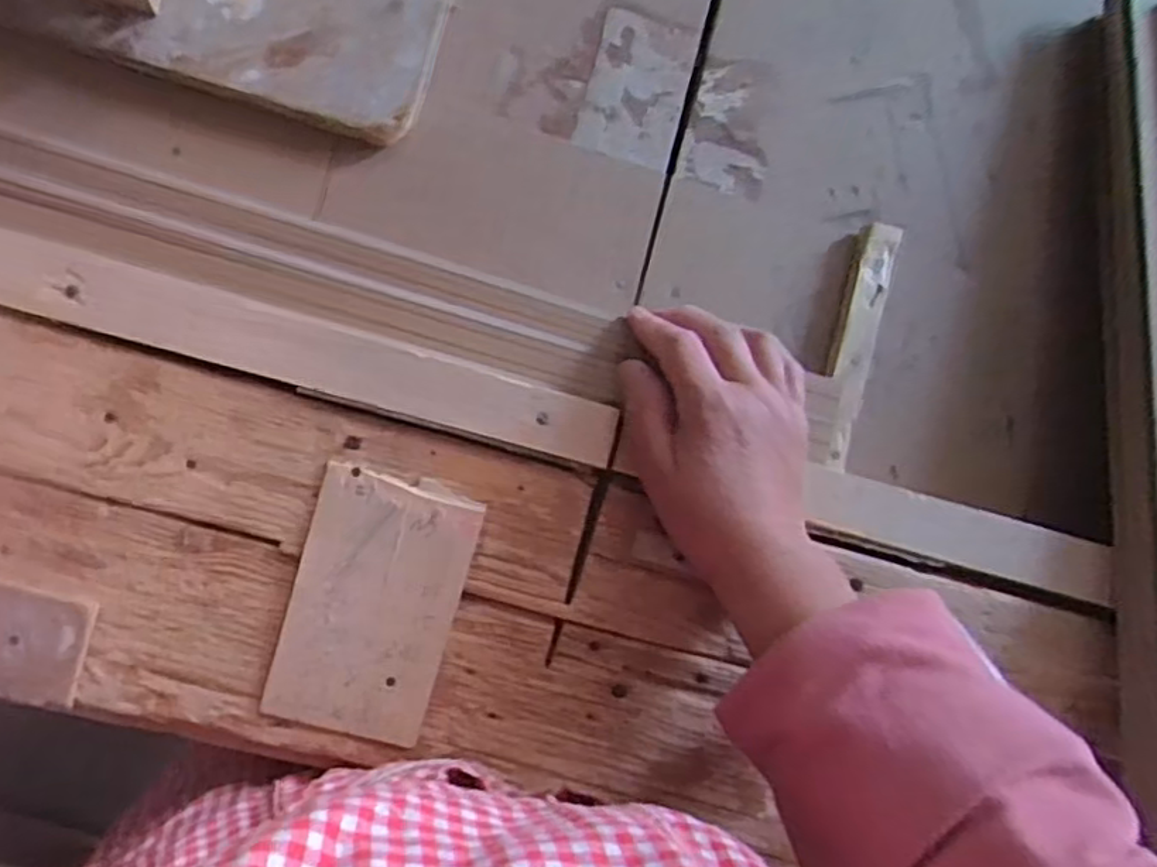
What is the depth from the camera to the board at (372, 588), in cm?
40.5
